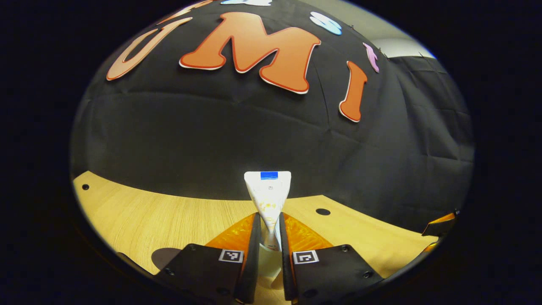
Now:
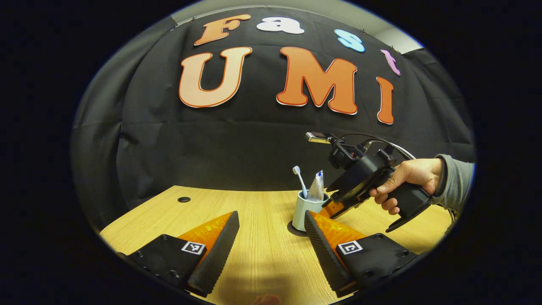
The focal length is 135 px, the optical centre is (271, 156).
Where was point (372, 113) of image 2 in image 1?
[332, 100]
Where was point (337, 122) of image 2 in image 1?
[272, 101]
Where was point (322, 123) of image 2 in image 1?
[244, 99]
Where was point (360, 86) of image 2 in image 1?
[320, 62]
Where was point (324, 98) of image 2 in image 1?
[253, 62]
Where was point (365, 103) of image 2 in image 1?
[324, 85]
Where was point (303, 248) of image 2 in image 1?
out of view
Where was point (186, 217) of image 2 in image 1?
out of view
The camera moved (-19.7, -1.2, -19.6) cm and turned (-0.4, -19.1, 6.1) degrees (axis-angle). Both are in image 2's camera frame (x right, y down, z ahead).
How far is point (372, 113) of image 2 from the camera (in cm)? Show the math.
In image 1: (332, 100)
Lens distortion: too large to triangulate
Estimated depth ≈ 52.2 cm
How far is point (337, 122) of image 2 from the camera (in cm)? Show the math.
In image 1: (272, 101)
Lens distortion: too large to triangulate
Estimated depth ≈ 51.8 cm
